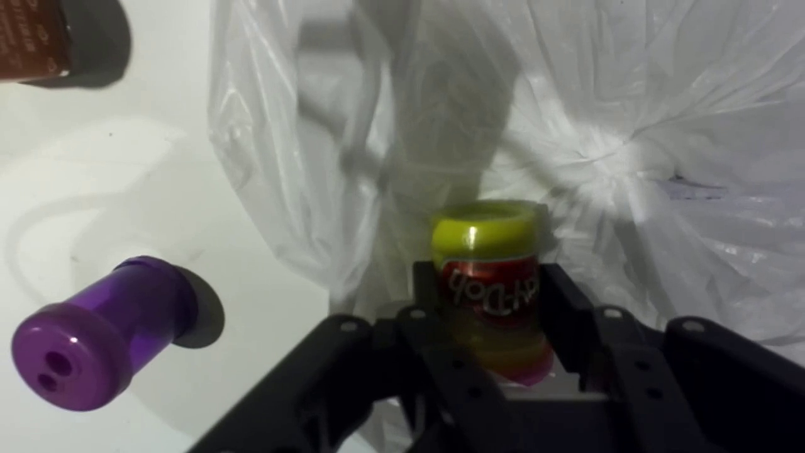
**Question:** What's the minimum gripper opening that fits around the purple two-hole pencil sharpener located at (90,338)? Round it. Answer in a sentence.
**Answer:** The purple two-hole pencil sharpener located at (90,338) is roughly 4 centimeters across.

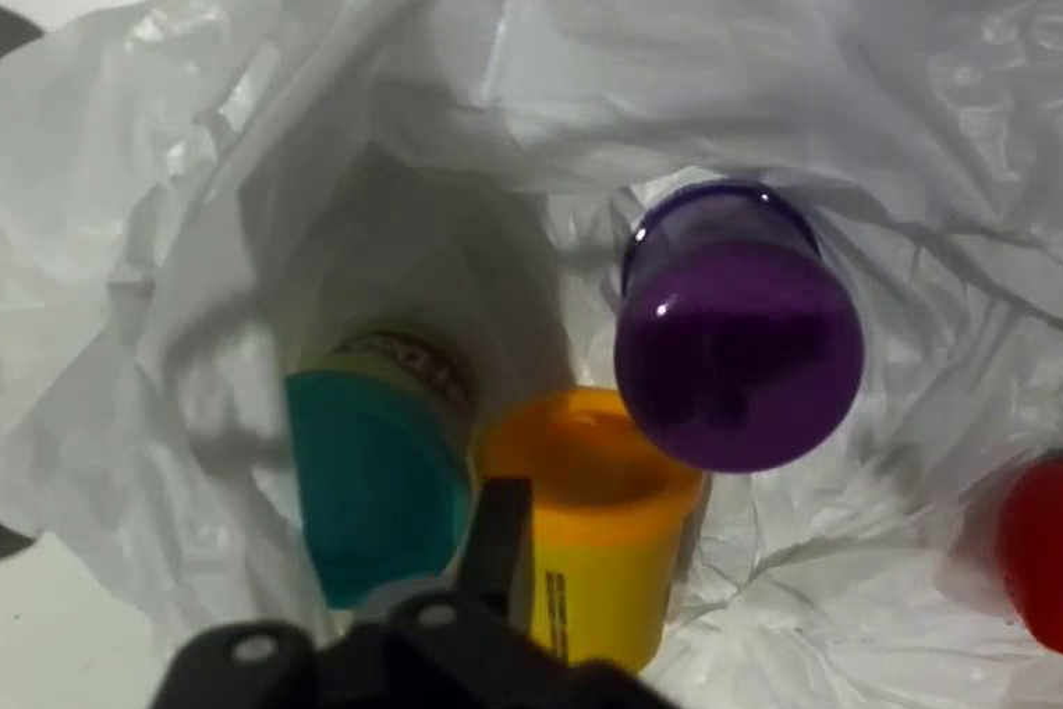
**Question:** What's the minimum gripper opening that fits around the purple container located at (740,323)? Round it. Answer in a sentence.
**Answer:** The purple container located at (740,323) is roughly 4 centimeters across.

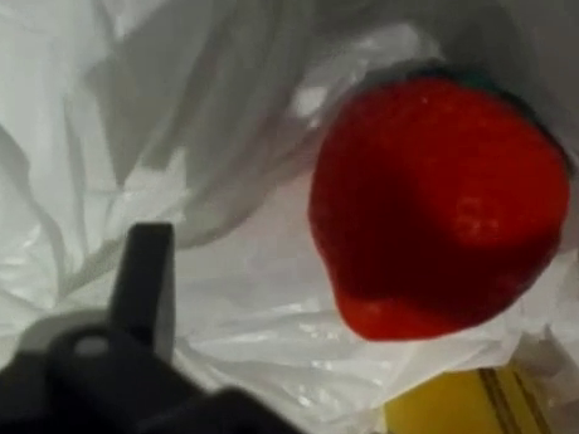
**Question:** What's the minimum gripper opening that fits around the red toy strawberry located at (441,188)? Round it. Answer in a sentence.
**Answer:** The red toy strawberry located at (441,188) is roughly 5 centimeters across.

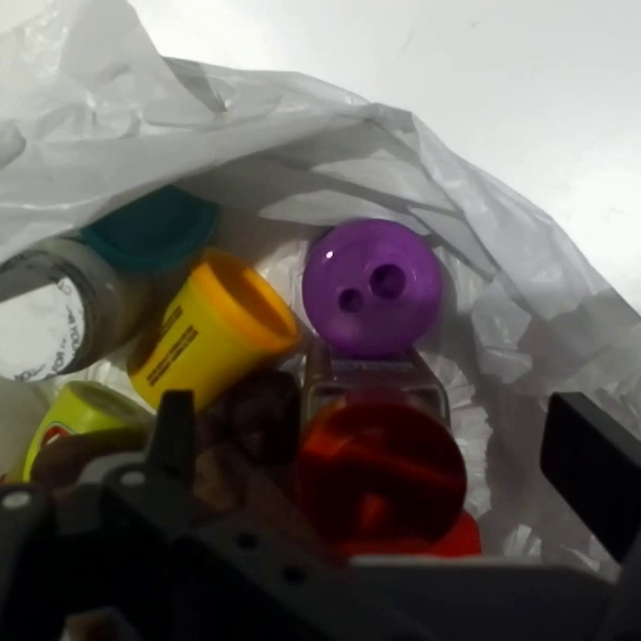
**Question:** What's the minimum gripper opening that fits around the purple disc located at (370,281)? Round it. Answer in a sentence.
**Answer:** The purple disc located at (370,281) is roughly 4 centimeters across.

